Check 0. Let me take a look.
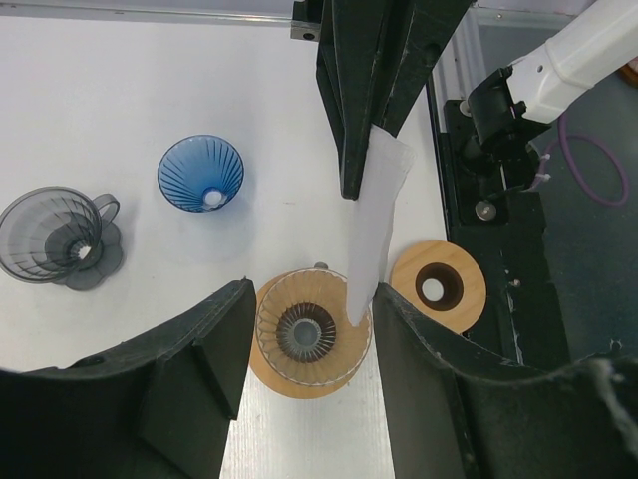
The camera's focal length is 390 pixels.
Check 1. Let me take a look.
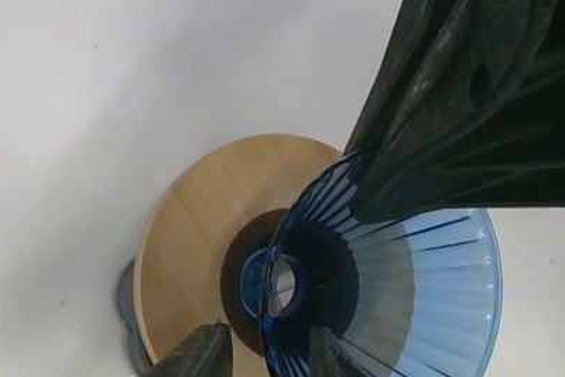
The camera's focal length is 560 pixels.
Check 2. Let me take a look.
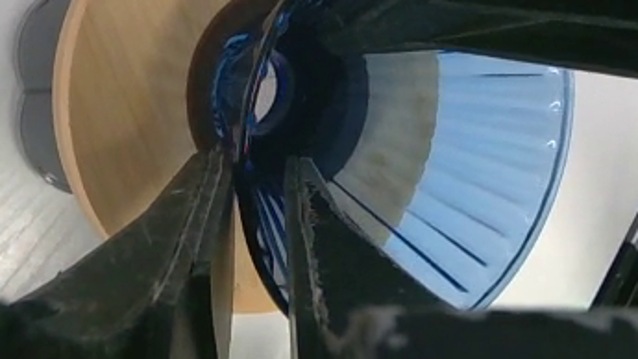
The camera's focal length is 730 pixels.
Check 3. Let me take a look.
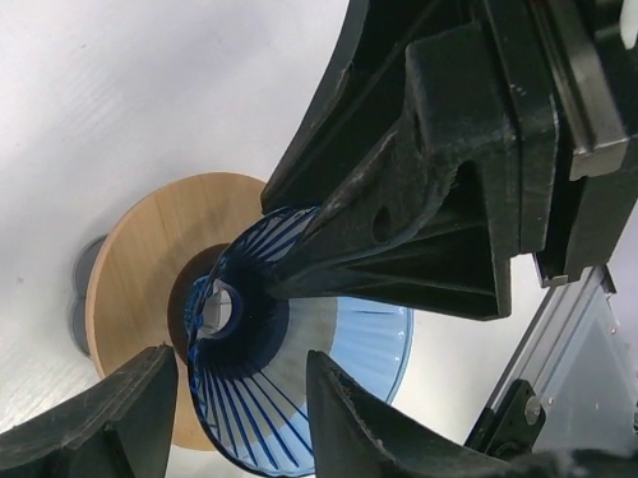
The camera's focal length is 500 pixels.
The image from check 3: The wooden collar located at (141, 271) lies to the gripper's left.
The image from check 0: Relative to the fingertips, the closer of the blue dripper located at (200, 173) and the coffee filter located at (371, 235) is the coffee filter.
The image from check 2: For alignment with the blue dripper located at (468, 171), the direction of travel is right.
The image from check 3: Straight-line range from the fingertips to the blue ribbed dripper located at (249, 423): 5 cm.
